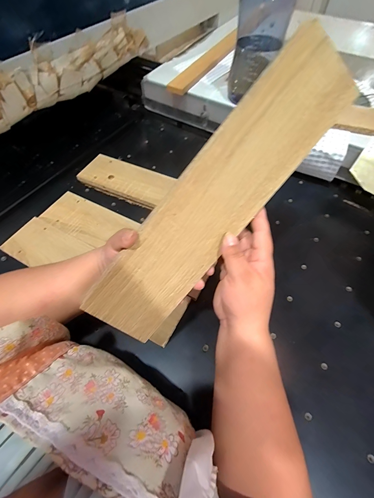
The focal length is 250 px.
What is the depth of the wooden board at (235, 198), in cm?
27.0
